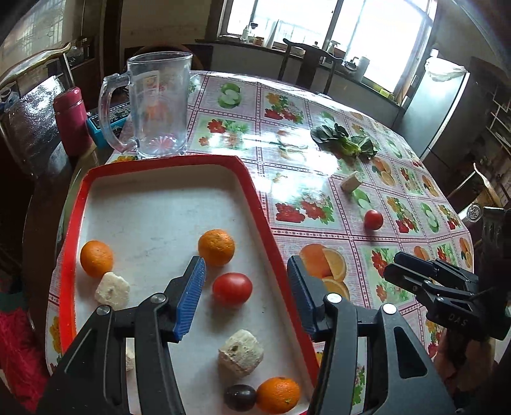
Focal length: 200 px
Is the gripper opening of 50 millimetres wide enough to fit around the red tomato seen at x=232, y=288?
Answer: yes
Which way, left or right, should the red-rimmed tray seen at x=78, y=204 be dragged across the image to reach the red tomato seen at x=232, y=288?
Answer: right
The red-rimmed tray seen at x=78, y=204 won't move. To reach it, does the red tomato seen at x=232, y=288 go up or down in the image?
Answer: up
